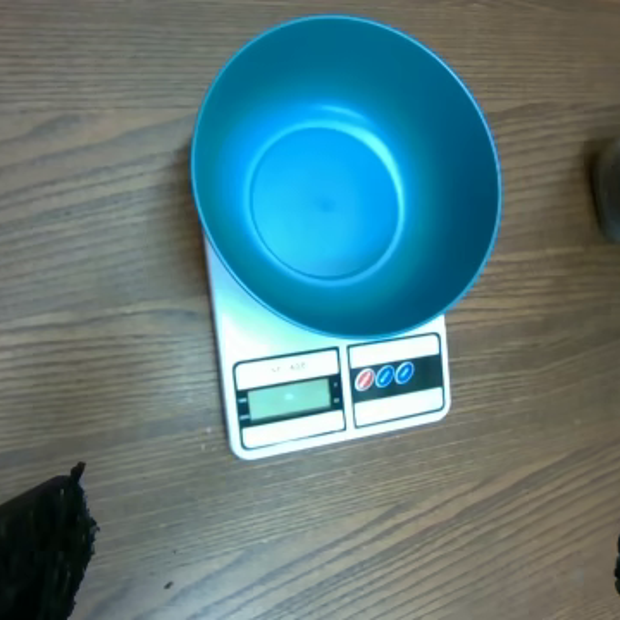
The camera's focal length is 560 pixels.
how much to nudge the hand left or right for the bowl near column 328, row 190
1) left by 0.9 inches
2) right by 0.9 inches

1

Distance the end effector must still advance to come level with the bowl near column 328, row 190?
1) 6.1 inches
2) 10.7 inches
3) 18.8 inches

2

